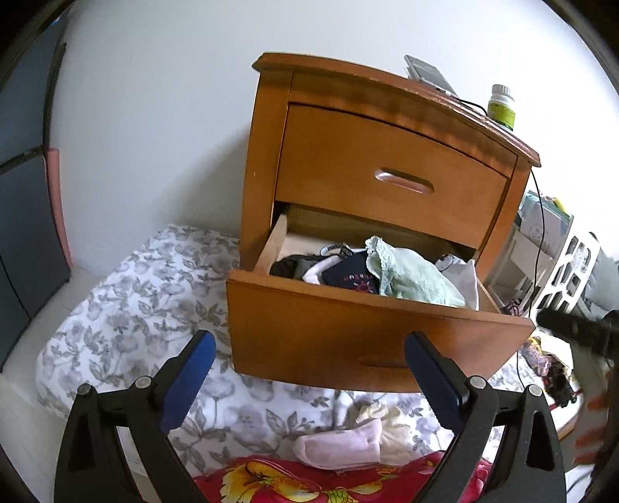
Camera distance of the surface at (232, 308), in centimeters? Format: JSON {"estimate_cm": 20}
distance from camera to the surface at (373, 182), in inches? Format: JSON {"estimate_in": 13}
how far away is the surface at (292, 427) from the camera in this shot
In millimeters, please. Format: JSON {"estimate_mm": 314}
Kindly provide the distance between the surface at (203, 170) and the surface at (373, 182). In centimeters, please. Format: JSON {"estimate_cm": 61}
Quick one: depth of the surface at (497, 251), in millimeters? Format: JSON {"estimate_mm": 346}
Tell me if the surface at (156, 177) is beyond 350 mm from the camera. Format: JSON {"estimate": true}
